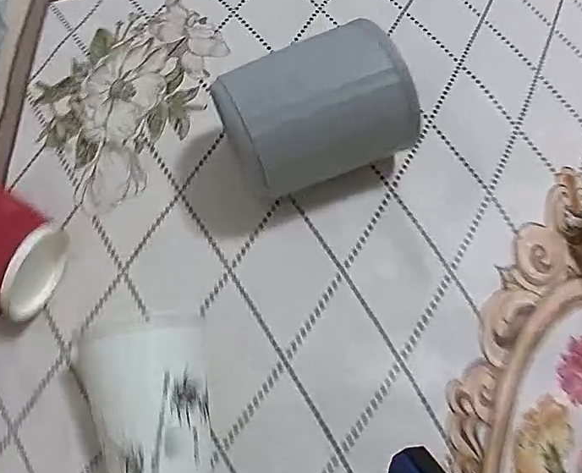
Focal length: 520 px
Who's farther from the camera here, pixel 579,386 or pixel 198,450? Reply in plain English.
Pixel 579,386 sits farther back.
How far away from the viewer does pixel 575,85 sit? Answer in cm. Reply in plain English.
Pixel 575,85 sits about 36.6 cm away.
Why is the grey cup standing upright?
It isn't upright; the grey cup is lying on its side.
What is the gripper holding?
It's not clear that it's holding anything, as no gripper fingers can be clearly made out in view.
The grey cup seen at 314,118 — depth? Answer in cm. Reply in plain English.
Roughly 27.0 cm from the viewpoint.
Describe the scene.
A few cups are on a pale surface patterned with dotted diamond lines and flowers. A grey one lies on its side near the top, a red one with a white rim is partly visible at the left edge, and a blurry white one with dark markings is at the bottom left. An ornate pinkish-tan frame design is at the right, and a small dark blue object pokes in at the bottom edge.
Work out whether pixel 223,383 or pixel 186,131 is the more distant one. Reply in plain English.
Pixel 186,131 is further.
